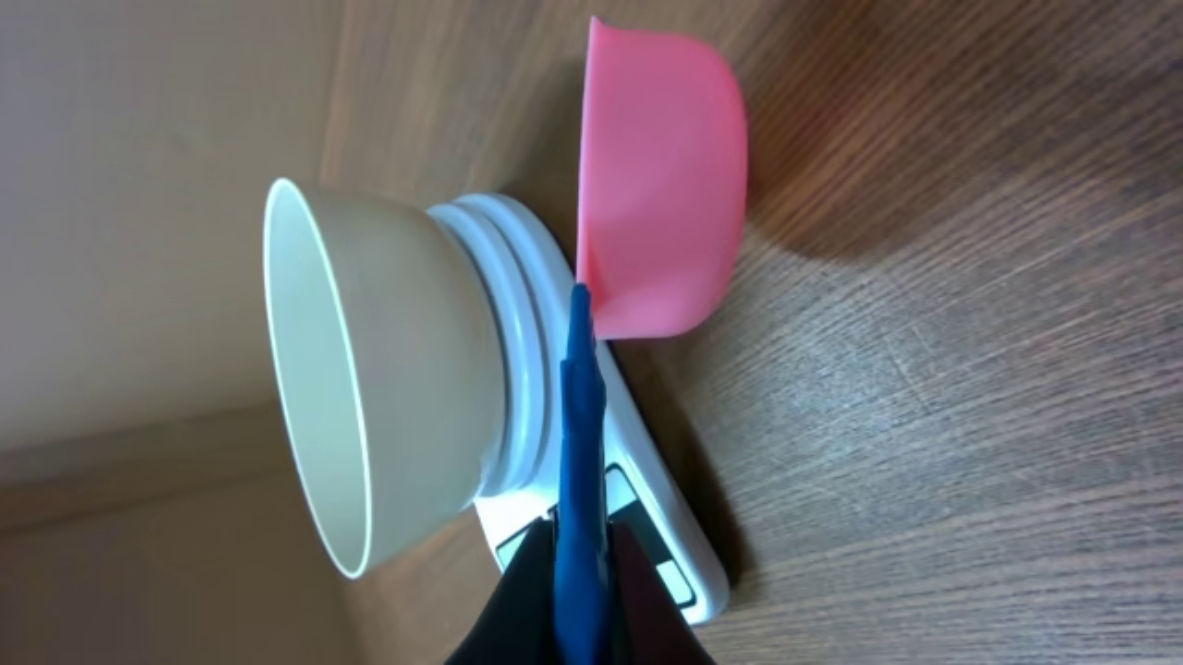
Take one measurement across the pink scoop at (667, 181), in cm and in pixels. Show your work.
Actual size ≈ 3.6 cm
Opposite edges: (581, 178), (746, 184)
Size in pixels = √((746 - 581)² + (184 - 178)²) = 165 px
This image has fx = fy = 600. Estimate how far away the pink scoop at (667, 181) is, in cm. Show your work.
Depth = focal length × actual size / size in pixels = 600 × 3.6 / 165 = 13.1 cm
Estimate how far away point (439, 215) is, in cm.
26.5
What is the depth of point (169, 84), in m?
0.456
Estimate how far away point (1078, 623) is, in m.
0.128
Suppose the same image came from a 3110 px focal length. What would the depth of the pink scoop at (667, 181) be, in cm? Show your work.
Depth = focal length × actual size / size in pixels = 3110 × 3.6 / 165 = 67.9 cm
